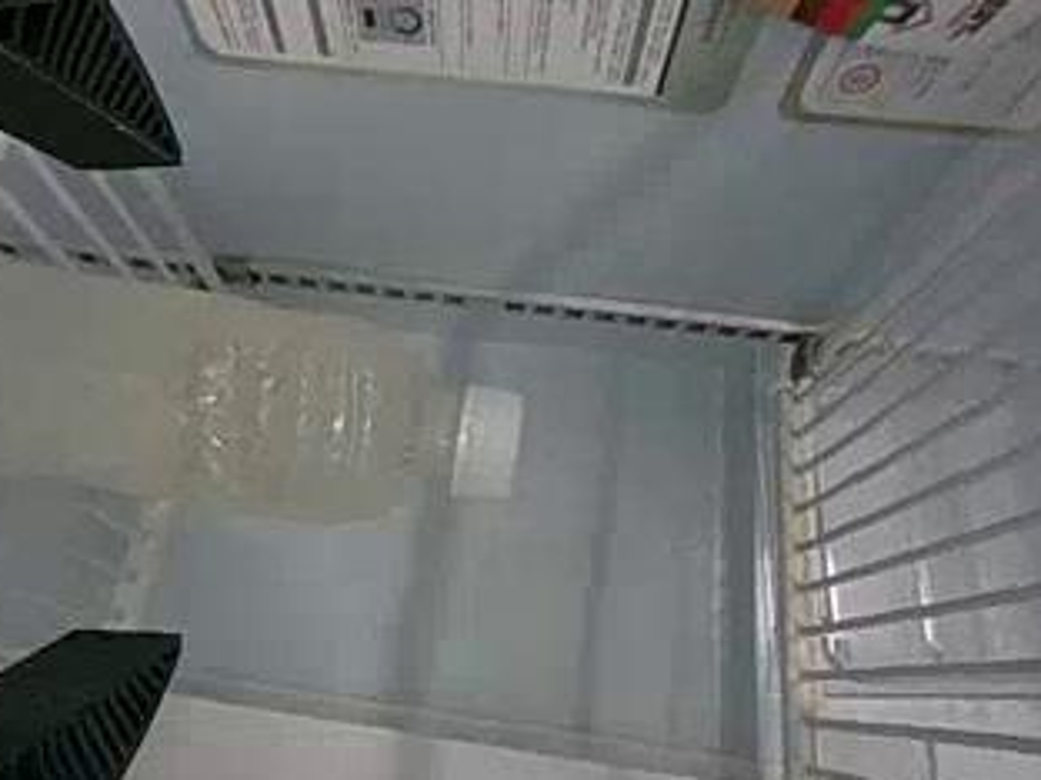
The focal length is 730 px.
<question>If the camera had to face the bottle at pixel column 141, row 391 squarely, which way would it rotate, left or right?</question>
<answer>left</answer>
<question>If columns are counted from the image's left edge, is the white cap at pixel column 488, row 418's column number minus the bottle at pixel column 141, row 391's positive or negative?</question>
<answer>positive</answer>
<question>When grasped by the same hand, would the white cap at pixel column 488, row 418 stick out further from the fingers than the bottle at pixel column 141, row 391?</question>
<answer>no</answer>
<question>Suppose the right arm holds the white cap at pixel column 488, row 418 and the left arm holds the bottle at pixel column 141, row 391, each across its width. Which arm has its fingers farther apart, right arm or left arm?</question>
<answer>left arm</answer>
